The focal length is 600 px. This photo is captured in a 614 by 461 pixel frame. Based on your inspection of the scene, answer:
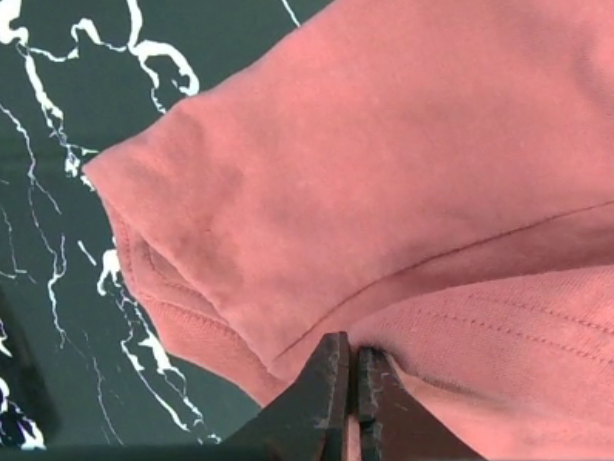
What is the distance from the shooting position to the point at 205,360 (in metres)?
0.213

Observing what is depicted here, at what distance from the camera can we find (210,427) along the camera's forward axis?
0.766 ft

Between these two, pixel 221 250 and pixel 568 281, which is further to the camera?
pixel 221 250

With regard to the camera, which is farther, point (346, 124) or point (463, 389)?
point (346, 124)

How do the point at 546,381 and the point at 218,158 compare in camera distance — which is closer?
the point at 546,381

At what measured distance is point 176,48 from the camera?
8.37 inches

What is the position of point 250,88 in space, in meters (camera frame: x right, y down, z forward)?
(-0.017, -0.044, 0.192)

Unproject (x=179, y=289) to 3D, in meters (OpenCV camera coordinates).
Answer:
(-0.043, 0.020, 0.209)

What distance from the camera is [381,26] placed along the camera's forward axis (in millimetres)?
170

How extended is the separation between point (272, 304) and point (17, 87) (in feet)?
0.441

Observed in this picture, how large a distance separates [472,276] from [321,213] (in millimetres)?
50

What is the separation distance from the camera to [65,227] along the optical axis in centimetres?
24.7

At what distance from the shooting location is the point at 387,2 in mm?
168

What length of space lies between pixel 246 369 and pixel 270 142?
7.7 centimetres

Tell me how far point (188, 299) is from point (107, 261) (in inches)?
1.97

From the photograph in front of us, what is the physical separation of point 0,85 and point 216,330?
5.18 inches

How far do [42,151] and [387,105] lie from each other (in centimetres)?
14.4

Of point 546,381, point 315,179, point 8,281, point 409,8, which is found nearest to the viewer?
point 546,381

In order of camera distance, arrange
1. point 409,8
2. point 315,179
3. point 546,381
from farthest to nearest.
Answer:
point 315,179 > point 409,8 > point 546,381

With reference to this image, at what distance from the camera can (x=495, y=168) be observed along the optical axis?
16.3 cm

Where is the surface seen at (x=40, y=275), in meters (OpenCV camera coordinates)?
(-0.109, 0.019, 0.256)

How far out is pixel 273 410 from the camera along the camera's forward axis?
9.6 centimetres

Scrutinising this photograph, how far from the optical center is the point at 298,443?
8.2cm
